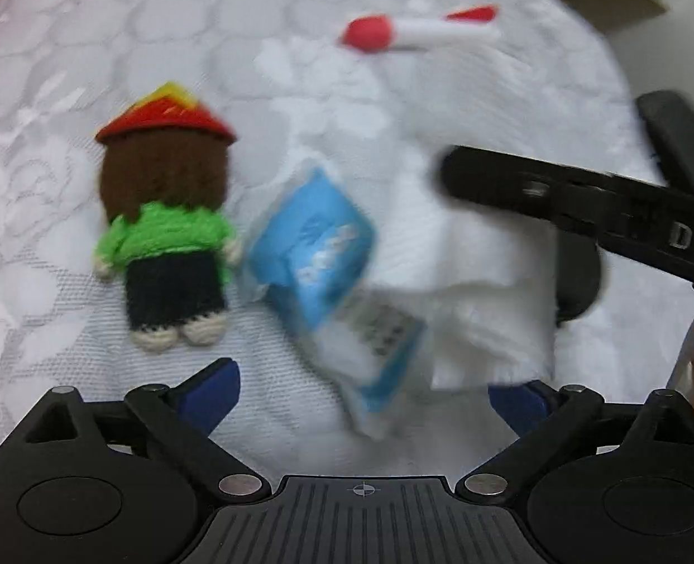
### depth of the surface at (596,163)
From the viewpoint of this photo, the surface at (596,163) is 39.8 cm away.

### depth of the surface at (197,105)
From the viewpoint of this photo, the surface at (197,105) is 19.9 cm away.

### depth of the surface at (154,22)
From the viewpoint of this photo, the surface at (154,22) is 27.6 cm away.

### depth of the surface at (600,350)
From the viewpoint of this photo, the surface at (600,350) is 29.8 cm away.

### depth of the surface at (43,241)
From the viewpoint of this photo, the surface at (43,241) is 19.4 cm away.

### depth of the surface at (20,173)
From the viewpoint of this photo, the surface at (20,173) is 19.9 cm away.

